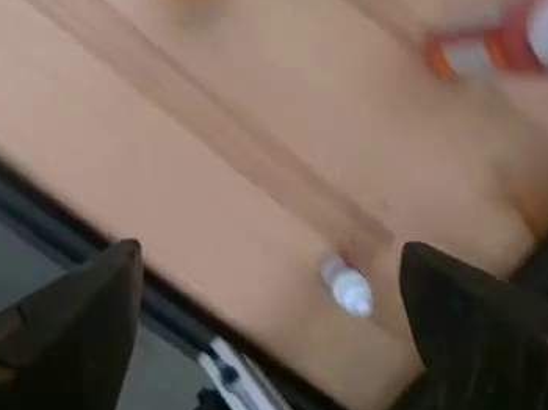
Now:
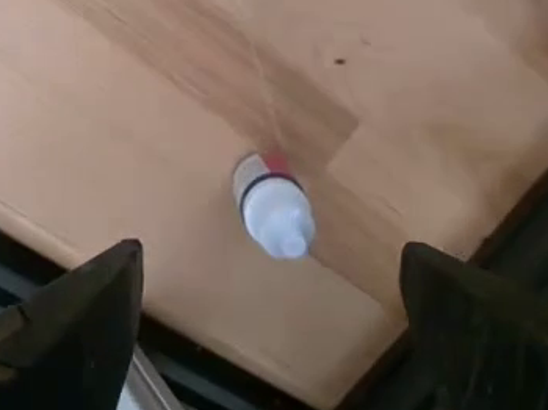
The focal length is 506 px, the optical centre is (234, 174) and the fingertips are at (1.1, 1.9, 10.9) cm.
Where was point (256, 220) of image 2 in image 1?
[341, 294]
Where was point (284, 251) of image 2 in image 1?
[359, 313]
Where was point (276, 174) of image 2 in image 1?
[349, 266]
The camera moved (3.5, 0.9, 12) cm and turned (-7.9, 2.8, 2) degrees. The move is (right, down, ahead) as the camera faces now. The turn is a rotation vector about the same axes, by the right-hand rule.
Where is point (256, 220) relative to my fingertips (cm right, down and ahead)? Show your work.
In image 1: (341, 294)
Lens distortion: small
Without the rotation = (341, 294) rotated by (7.9, -2.8, -2) degrees = (316, 218)
Disparity in x = 316 - 256 = 60 px
Pixels from centre = 316 - 234 = 82 px
Depth = (focal length × move right - pixels from centre × move ahead) / disparity = (506 × 3.5 - 82 × 12) / 60 = (1771 - 984) / 60 = 787 / 60 = 13.1 cm
Right of the camera = (x - centre x) × depth / focal length = (256 - 234) × 13.1 / 506 = 0.6 cm
Down from the camera = (y - centre y) × depth / focal length = (220 - 174) × 13.1 / 506 = 1.2 cm
Offset = (right, down, depth) - fingertips = (0.6, 1.2, 13.1) - (1.1, 1.9, 10.9) = (-0.5, -0.7, 2.2) cm
Between the fingers? no
